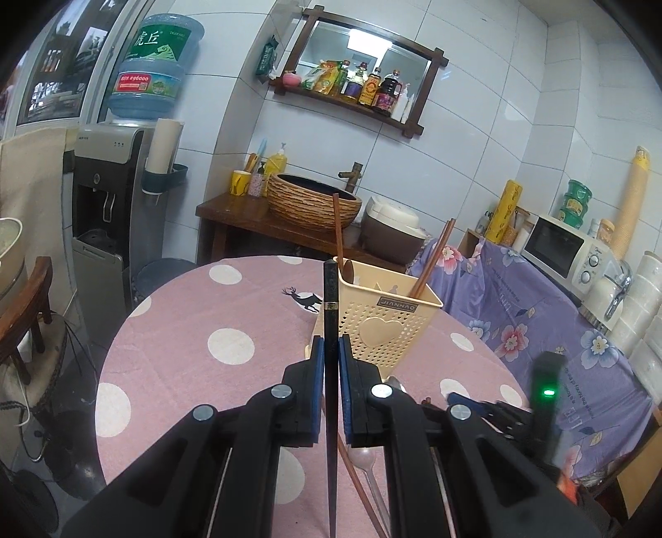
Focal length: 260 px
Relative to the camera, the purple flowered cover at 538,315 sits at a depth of 27.5 in.
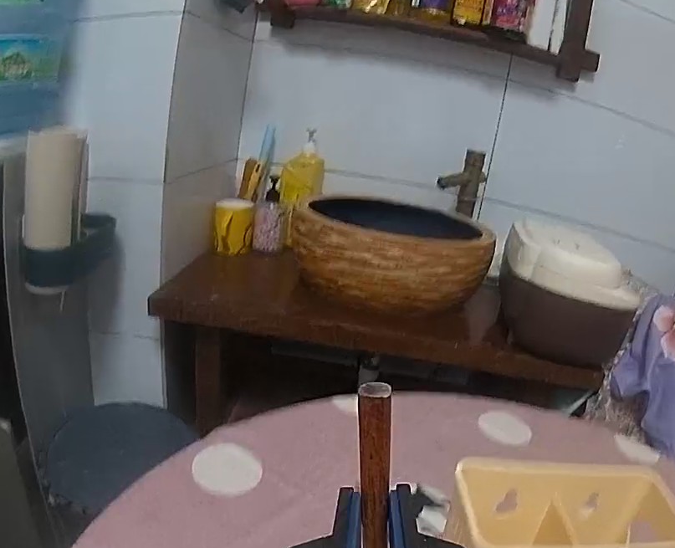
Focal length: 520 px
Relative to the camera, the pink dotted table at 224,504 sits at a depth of 16.2 in.
